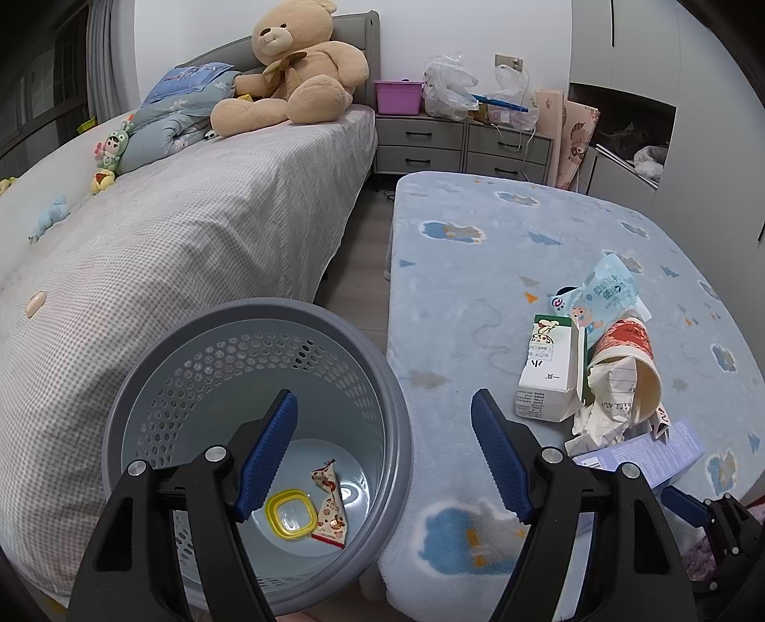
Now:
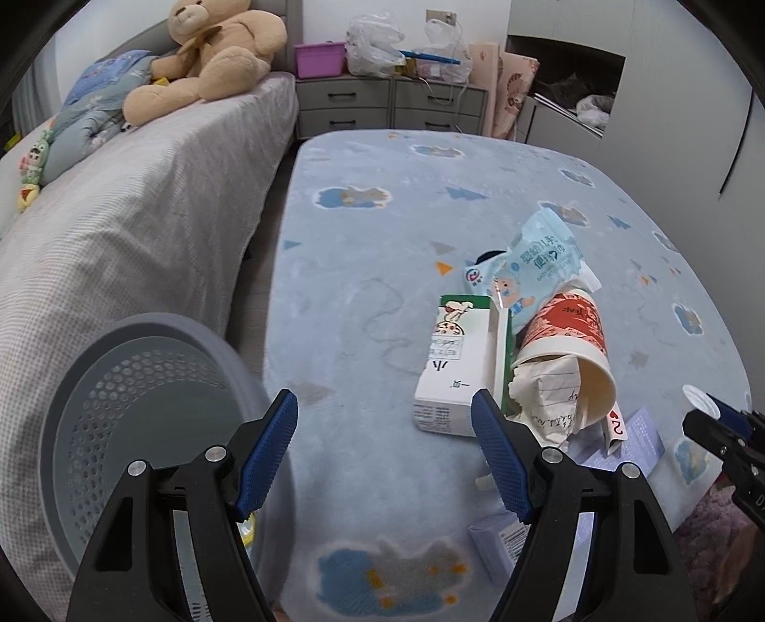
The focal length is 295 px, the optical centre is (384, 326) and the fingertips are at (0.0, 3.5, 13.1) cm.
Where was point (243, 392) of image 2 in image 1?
[381, 370]
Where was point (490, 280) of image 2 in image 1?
[570, 307]
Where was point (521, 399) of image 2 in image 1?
[596, 388]
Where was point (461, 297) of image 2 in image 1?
[550, 317]
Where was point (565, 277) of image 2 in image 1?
[625, 306]
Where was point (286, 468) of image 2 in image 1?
[410, 438]
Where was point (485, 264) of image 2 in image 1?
[566, 295]
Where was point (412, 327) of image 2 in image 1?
[510, 339]
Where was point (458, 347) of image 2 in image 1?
[550, 351]
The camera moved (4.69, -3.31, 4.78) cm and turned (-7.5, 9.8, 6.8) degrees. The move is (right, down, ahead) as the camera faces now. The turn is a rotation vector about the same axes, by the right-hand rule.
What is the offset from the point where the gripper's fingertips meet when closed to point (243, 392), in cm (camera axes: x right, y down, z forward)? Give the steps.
In image 1: (381, 370)
Lens distortion: too large to triangulate
Depth ≈ 15.5 cm
Right of the camera ≈ -8.2 cm
Down from the camera ≈ 3.8 cm
Offset = (right, down, depth) - fingertips = (-8.2, 3.8, 15.5) - (0.0, 3.5, 13.1) = (-8.2, 0.3, 2.4) cm
Between the fingers? no
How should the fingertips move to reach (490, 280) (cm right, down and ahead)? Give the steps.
In image 1: (570, 307)
Lens distortion: too large to triangulate
Depth ≈ 19.8 cm
Right of the camera ≈ 7.6 cm
Down from the camera ≈ -3.3 cm
Offset = (right, down, depth) - fingertips = (7.6, -3.3, 19.8) - (0.0, 3.5, 13.1) = (7.6, -6.8, 6.7) cm
Between the fingers? no
